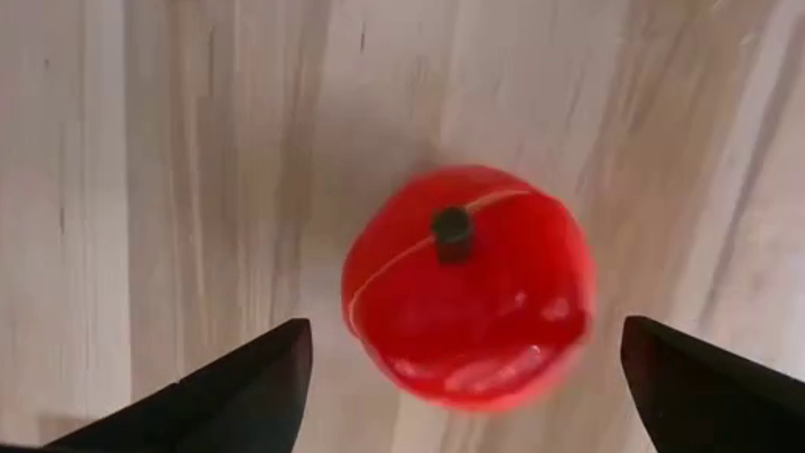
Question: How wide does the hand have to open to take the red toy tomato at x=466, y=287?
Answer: 5.3 centimeters

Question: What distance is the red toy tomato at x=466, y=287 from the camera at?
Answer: 9.7 centimeters

